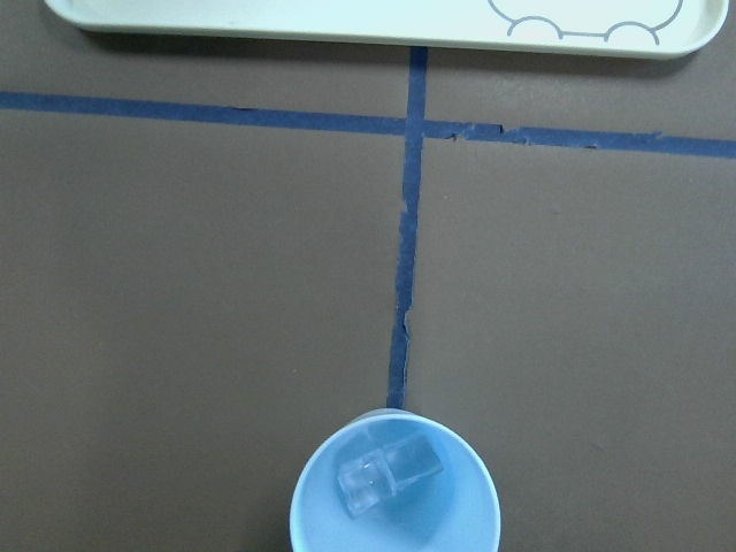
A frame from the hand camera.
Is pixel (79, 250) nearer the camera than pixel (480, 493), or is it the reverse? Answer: Pixel (480, 493).
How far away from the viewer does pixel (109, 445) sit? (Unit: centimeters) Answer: 27.8 centimetres.
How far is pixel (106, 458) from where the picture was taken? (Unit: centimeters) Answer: 27.7 centimetres.
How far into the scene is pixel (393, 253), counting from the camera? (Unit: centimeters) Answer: 28.8 centimetres.
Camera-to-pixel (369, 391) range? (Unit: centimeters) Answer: 28.1 centimetres.
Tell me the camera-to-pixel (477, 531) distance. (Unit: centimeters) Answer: 21.0 centimetres.
